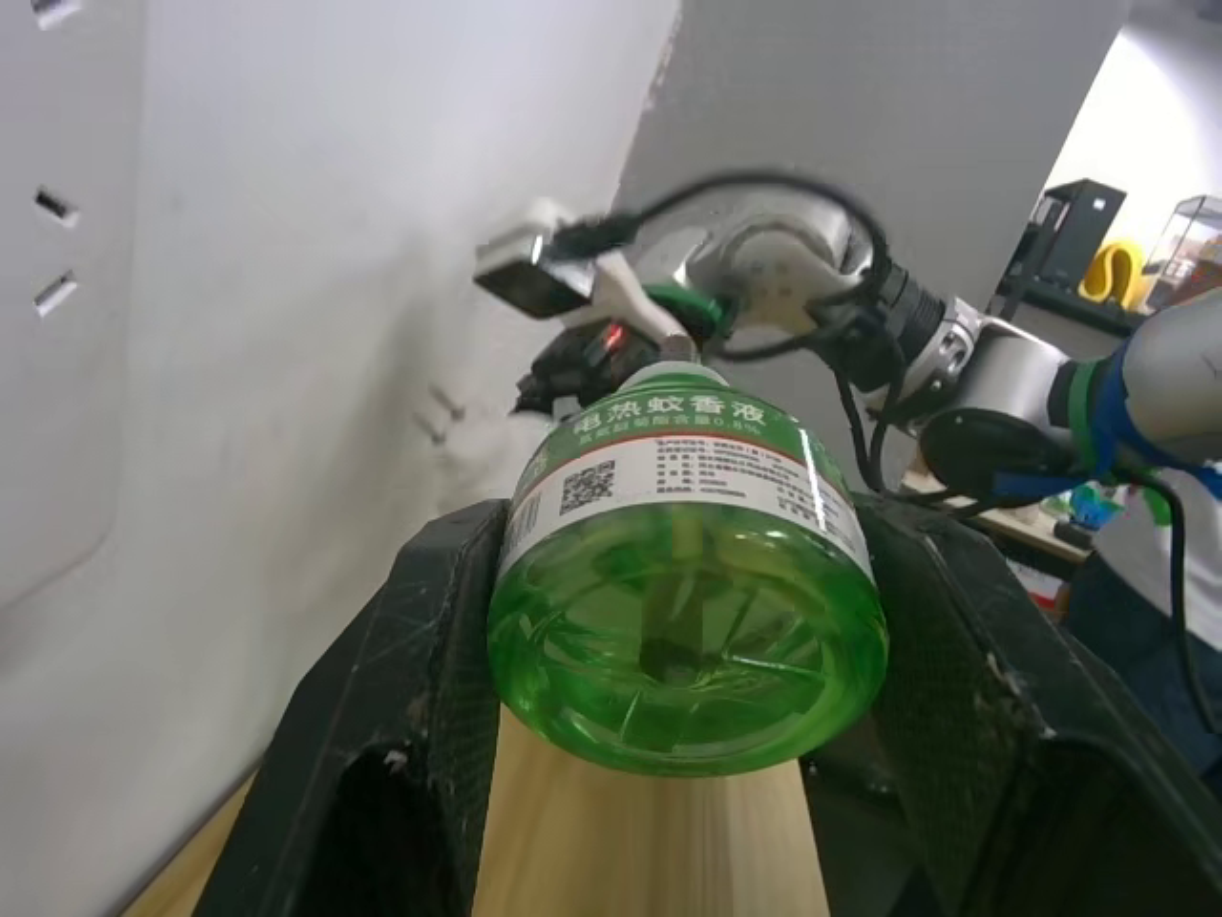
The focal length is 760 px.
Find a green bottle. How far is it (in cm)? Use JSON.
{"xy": [684, 616], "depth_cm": 7.6}
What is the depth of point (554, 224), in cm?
27.6
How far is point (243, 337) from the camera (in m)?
0.213
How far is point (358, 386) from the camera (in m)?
0.298
